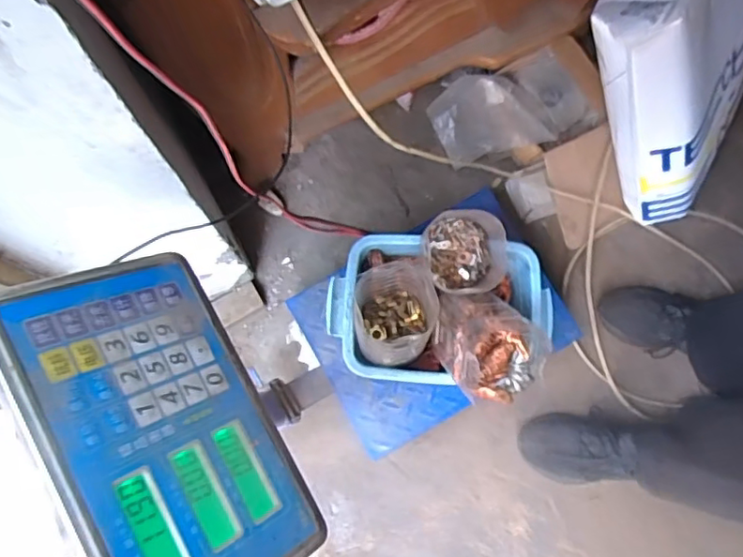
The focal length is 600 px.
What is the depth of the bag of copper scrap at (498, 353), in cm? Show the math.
Edges: (433, 347), (550, 347)
True span ≈ 14.5 cm
Span in the image = 550 - 433 = 117 px
Depth = focal length × true span / span in the image = 600 × 14.5 / 117 = 74.4 cm
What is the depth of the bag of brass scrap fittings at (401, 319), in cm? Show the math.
Edges: (397, 259), (397, 367)
True span ≈ 13.7 cm
Span in the image = 367 - 259 = 108 px
Depth = focal length × true span / span in the image = 600 × 13.7 / 108 = 76.1 cm
